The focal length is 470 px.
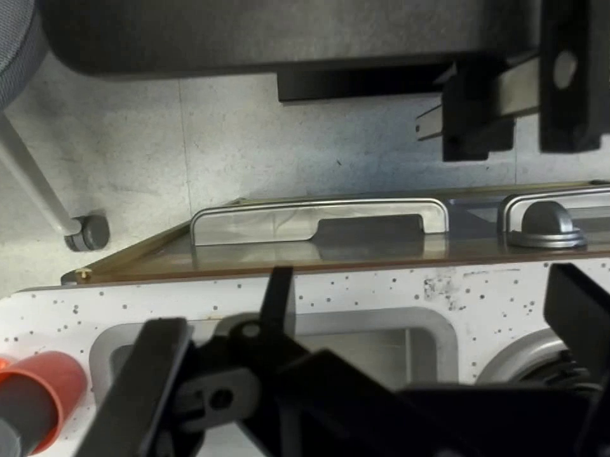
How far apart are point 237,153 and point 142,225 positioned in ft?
0.73

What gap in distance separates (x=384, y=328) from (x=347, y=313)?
0.03 metres

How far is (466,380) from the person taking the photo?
11.94 inches

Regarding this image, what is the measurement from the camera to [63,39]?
0.510 feet

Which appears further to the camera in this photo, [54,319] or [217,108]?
[217,108]

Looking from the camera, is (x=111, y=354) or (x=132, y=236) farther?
(x=132, y=236)

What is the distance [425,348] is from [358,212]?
148 millimetres

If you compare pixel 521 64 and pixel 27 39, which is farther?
pixel 27 39

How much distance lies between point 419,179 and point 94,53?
0.71 metres

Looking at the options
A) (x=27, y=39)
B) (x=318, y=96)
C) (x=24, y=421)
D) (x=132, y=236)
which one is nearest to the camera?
(x=24, y=421)

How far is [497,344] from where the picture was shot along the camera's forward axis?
0.30 meters

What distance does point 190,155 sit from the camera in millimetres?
845

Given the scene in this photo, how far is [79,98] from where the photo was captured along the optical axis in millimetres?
847

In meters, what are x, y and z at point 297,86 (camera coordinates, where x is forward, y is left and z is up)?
(0.778, 0.012, 0.236)

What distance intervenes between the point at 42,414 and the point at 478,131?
11.45 inches

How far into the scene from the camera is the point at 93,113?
0.85 meters

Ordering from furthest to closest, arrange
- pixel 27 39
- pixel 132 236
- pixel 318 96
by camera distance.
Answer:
pixel 132 236 > pixel 318 96 > pixel 27 39

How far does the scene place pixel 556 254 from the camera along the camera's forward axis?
296 millimetres

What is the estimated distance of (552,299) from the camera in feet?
0.50

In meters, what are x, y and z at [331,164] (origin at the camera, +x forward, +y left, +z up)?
(0.823, -0.047, 0.113)

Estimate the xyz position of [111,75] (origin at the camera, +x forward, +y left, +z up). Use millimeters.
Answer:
(157, 62, 50)

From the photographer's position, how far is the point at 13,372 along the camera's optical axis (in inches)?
12.00

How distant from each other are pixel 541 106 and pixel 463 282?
0.19 meters
